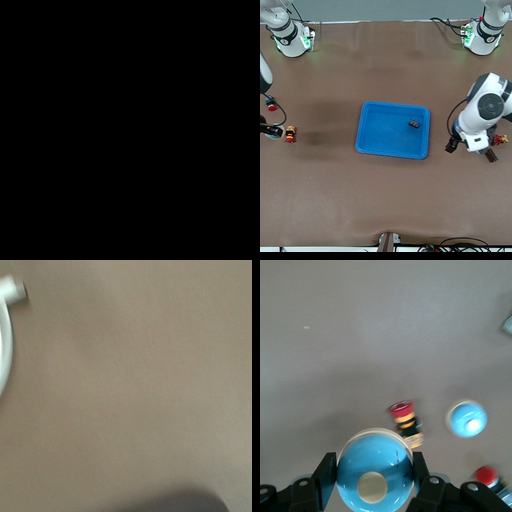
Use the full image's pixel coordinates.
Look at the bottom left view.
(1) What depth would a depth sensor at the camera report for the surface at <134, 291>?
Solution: 29.0 centimetres
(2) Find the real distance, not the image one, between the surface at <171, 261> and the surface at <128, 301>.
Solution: 4.2 centimetres
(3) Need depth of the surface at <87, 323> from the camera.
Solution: 29.4 centimetres
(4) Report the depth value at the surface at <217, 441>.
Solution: 31.0 centimetres
